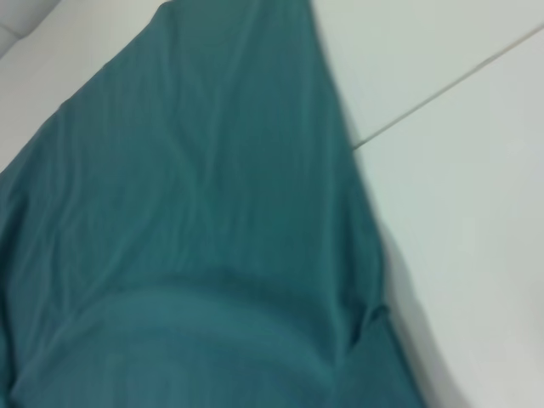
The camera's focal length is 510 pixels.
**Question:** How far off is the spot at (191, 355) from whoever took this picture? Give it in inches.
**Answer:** From where the picture was taken, the spot at (191, 355) is about 14.3 in away.

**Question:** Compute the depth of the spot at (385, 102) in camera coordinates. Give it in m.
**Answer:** Along the camera's viewing axis, the spot at (385, 102) is 0.342 m out.

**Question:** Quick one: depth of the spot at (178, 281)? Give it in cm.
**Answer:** The z-distance from the camera to the spot at (178, 281) is 40.0 cm.

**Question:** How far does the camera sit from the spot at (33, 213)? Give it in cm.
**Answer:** The distance from the camera to the spot at (33, 213) is 59.9 cm.

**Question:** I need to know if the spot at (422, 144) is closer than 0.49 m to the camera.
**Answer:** yep

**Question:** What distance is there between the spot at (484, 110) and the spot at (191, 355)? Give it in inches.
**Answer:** The real-world distance between the spot at (484, 110) and the spot at (191, 355) is approximately 9.8 in.

